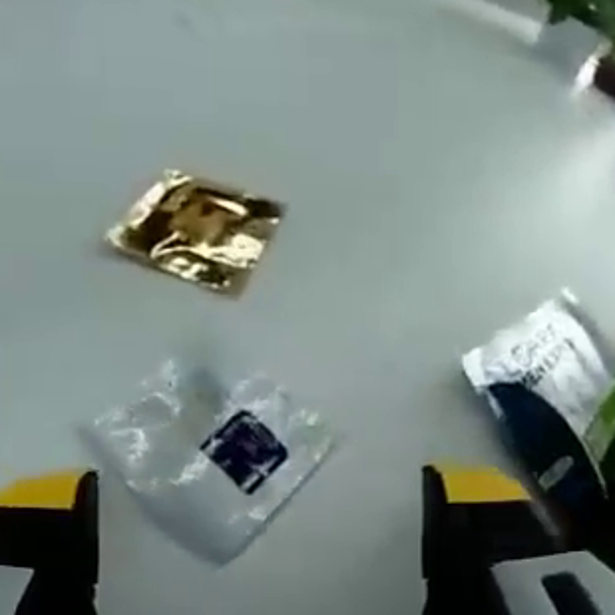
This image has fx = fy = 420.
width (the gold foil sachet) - 67 millimeters
